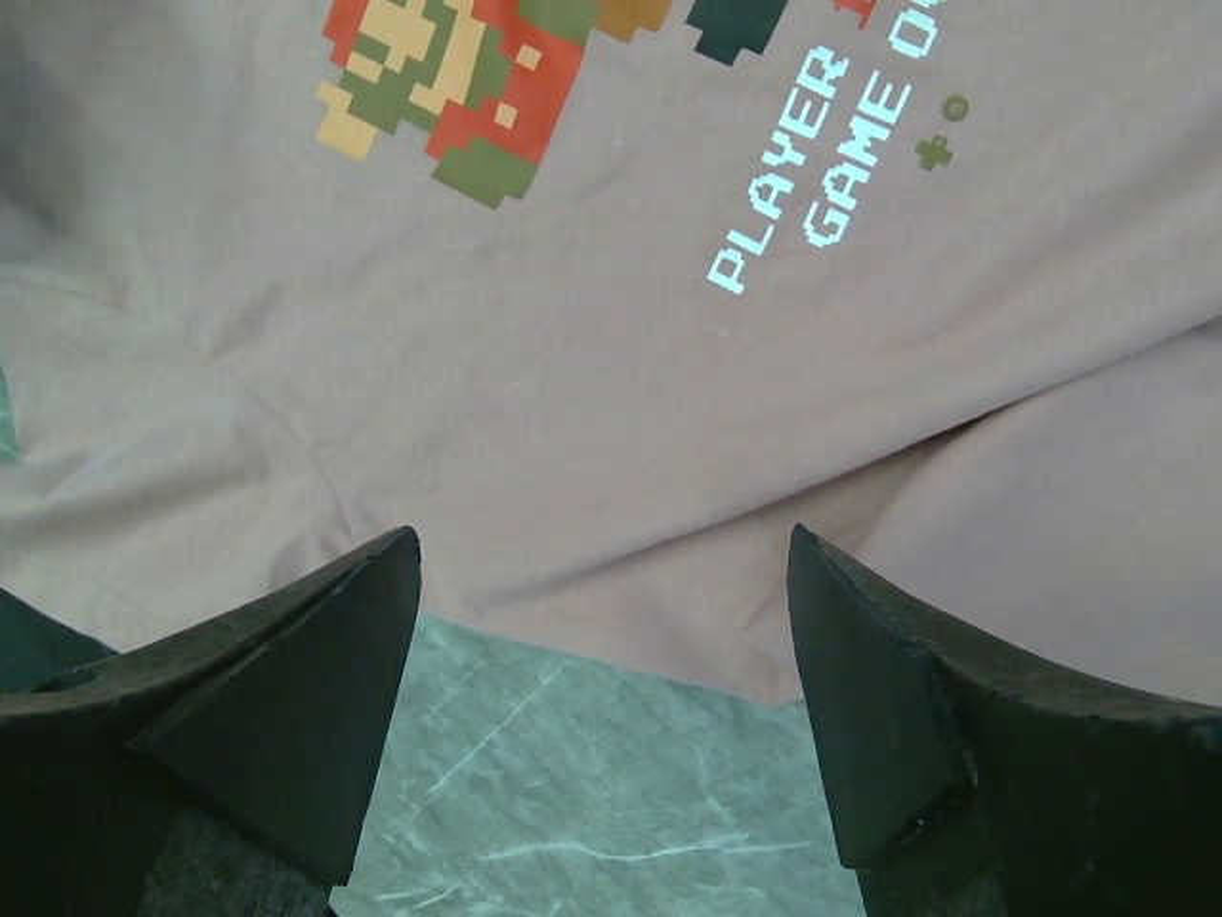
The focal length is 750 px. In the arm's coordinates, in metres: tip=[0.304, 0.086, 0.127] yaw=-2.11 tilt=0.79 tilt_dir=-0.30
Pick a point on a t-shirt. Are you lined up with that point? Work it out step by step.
T-shirt: at (596, 295)
Spot straight below the gripper: (691, 470)
Error right in the picture ≈ -0.034 m
Error up in the picture ≈ 0.060 m
Picture right, in the arm's axes = (cos(yaw), sin(yaw)) = (cos(-2.11), sin(-2.11)) = (-0.513, -0.858)
Picture up, in the arm's axes = (-sin(yaw), cos(yaw)) = (0.858, -0.513)
Move = error right · picture right + error up · picture up = -0.034 · (-0.513, -0.858) + 0.060 · (0.858, -0.513) = (0.069, -0.002) m
Goal = tip + move = (0.304, 0.086) + (0.069, -0.002) = (0.373, 0.084) m
Distance to move = √(0.069² + (-0.002)²) = 0.069 m
Lined up (within 0.02 m)? 0.069 ≥ 0.02, so no
